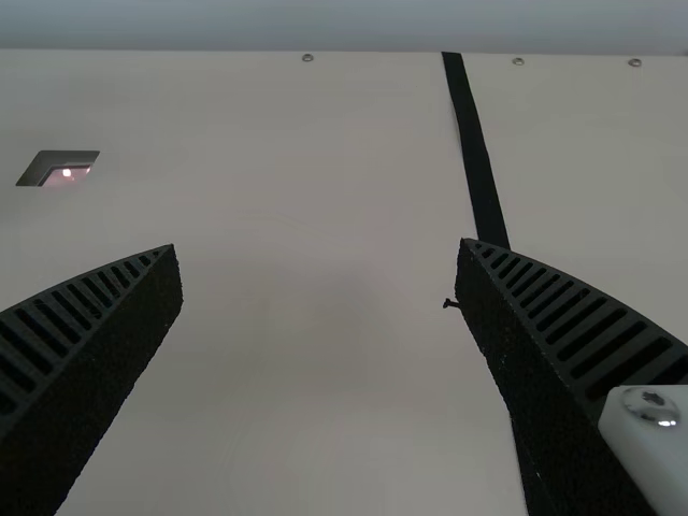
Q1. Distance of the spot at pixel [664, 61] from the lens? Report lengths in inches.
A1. 20.1in or so.

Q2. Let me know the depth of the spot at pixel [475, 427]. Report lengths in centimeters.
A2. Roughly 25.7cm.

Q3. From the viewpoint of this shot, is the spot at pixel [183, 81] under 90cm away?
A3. yes

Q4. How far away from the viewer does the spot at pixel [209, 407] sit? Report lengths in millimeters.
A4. Roughly 266mm.

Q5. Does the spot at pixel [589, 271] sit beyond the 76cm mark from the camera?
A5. no

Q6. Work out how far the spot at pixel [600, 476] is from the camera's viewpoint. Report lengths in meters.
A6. I'd say 0.061m.

